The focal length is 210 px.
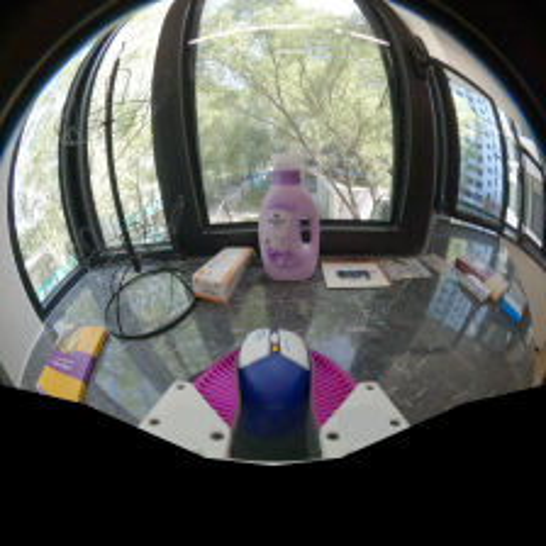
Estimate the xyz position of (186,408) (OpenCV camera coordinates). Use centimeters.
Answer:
(-3.9, 6.1, 7.6)

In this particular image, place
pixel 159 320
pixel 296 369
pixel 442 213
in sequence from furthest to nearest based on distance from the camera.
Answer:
1. pixel 442 213
2. pixel 159 320
3. pixel 296 369

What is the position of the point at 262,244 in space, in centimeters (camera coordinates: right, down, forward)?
(-2.4, -5.9, 45.6)

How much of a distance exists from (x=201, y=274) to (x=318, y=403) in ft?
1.225

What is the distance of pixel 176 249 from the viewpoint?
573mm

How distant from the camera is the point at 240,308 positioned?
0.409m

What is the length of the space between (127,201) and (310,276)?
0.611 meters

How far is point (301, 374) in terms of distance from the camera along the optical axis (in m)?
0.118

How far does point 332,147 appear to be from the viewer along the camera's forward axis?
1.522 feet

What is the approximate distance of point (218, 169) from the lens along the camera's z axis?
20.20 inches

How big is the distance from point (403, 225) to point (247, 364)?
1.846 feet

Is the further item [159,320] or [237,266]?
[237,266]

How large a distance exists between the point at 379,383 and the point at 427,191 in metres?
0.506

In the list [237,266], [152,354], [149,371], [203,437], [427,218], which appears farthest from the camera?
[427,218]

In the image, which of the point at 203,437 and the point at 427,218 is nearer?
the point at 203,437

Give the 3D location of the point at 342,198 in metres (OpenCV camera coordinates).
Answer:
(0.188, -0.200, 0.536)

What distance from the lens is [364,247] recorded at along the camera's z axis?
542mm

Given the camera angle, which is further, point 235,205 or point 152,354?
point 235,205

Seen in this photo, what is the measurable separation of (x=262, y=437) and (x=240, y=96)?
63.3 centimetres

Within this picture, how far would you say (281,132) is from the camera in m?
0.452

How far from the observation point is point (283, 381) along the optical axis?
0.369ft

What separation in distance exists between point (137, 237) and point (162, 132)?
370 mm

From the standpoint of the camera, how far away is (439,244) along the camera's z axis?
24.39 inches
